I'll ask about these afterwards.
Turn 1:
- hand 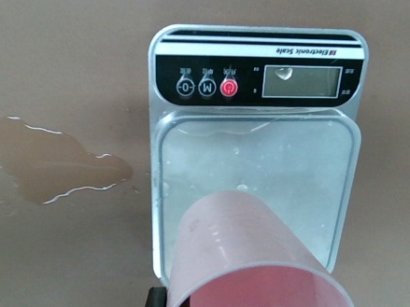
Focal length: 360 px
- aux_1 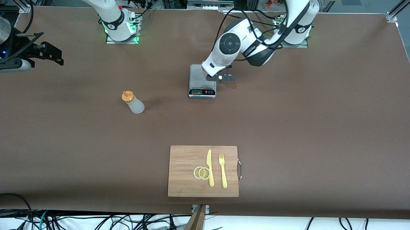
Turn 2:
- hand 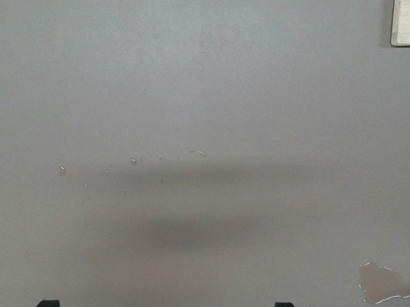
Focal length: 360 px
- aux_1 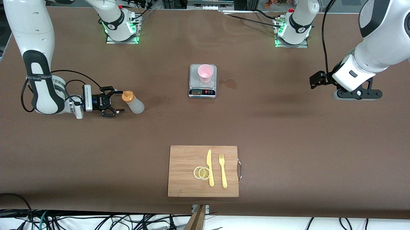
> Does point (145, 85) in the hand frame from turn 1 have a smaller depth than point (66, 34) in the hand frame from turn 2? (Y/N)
Y.
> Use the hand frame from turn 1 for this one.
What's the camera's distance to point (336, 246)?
Approximately 29.1 cm.
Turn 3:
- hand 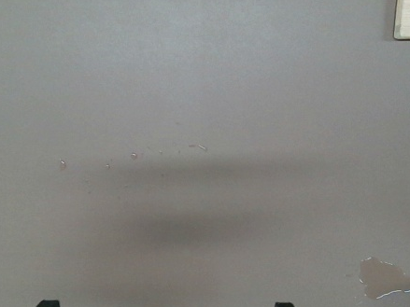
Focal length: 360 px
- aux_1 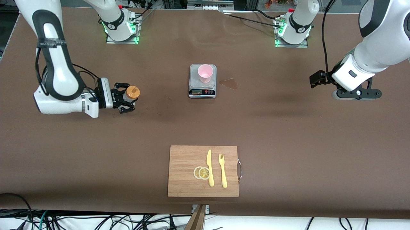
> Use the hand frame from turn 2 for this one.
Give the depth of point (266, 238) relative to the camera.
Approximately 53.7 cm.
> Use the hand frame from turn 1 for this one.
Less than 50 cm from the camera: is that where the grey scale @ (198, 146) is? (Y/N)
Y.
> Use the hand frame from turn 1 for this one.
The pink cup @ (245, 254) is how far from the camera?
Approximately 13.7 cm.
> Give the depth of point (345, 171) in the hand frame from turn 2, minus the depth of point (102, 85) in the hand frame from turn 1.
27.1 cm.
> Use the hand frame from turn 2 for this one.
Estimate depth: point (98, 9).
Approximately 47.5 cm.
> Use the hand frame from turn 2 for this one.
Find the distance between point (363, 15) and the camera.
Approximately 48.7 cm.
